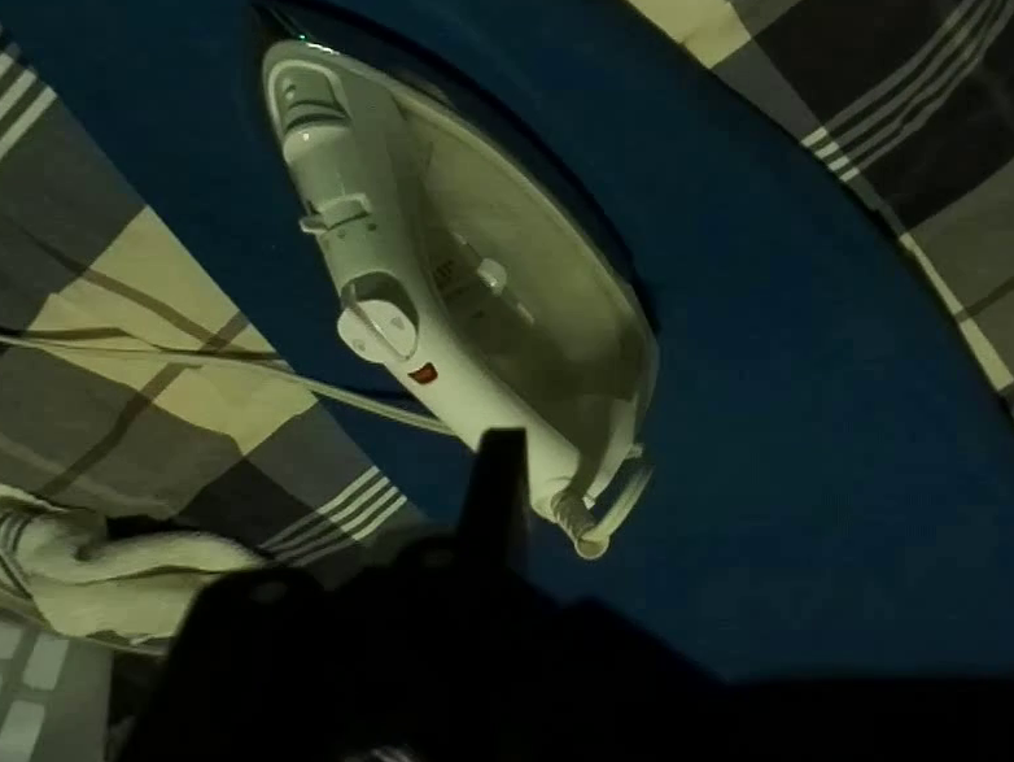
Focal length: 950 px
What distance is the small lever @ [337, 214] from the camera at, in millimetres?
Around 367 mm.
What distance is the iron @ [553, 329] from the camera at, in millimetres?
Around 460 mm.
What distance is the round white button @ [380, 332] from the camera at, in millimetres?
Around 358 mm.
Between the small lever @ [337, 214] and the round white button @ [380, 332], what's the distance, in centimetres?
Around 5.0 cm.
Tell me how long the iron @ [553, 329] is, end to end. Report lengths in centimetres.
Around 22.6 cm.
